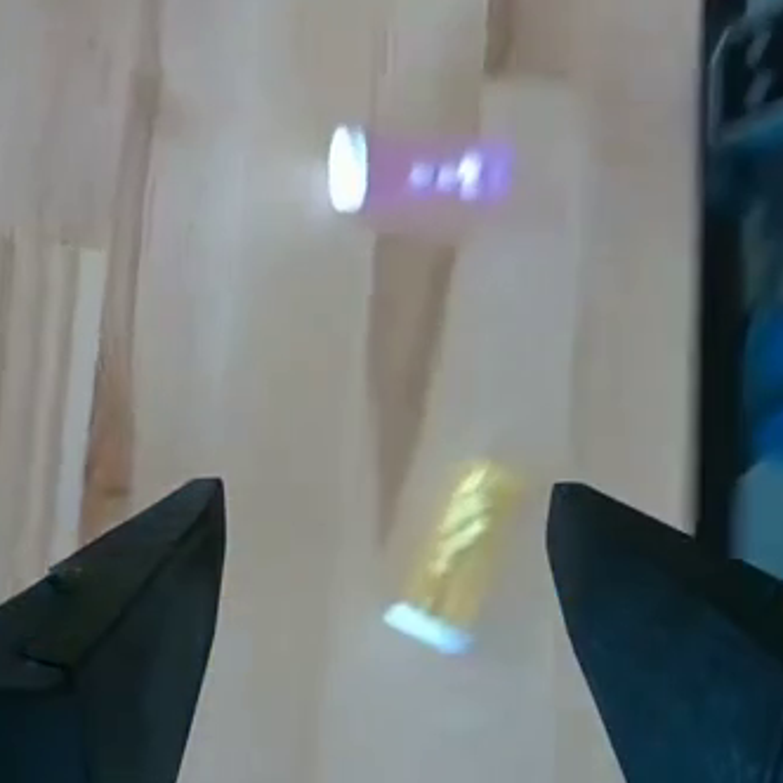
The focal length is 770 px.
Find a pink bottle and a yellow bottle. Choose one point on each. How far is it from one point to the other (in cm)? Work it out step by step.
Pink bottle: pixel (418, 175), depth ≈ 29.0 cm
Yellow bottle: pixel (444, 560), depth ≈ 28.2 cm
Offset across the image ≈ 14.4 cm
Depth offset = 29.0 − 28.2 = 0.8 cm
Total distance = √(offset across the image² + depth offset²) = √(14.4² + 0.8²) = 14.4 cm
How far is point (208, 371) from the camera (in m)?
0.270
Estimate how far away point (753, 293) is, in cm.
31.2
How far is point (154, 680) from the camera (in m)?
0.073
